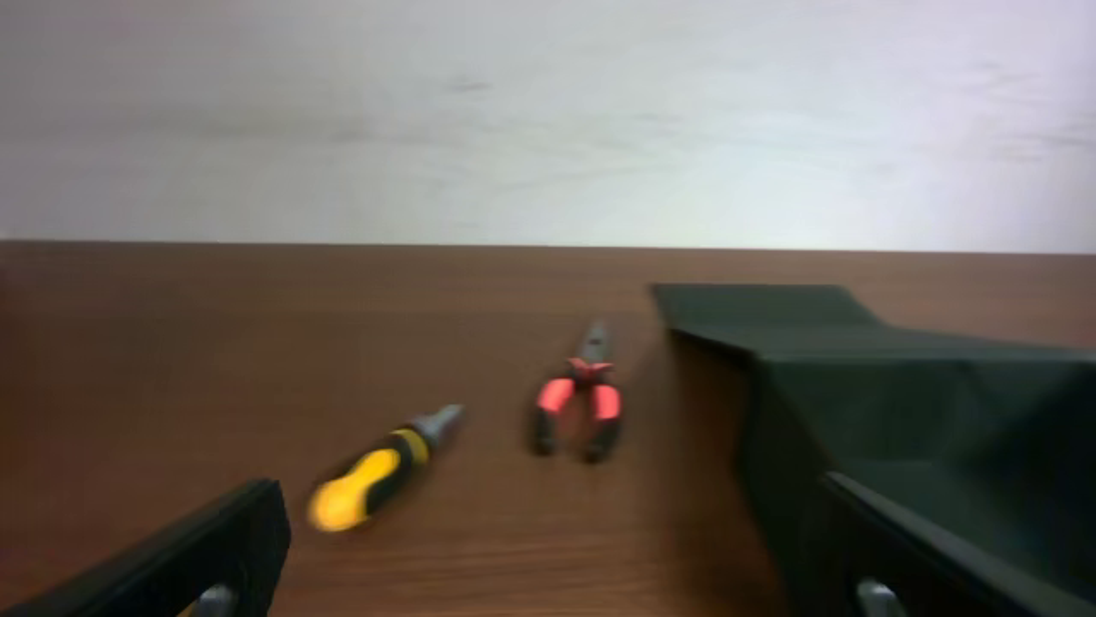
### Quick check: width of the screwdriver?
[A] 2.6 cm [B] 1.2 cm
A

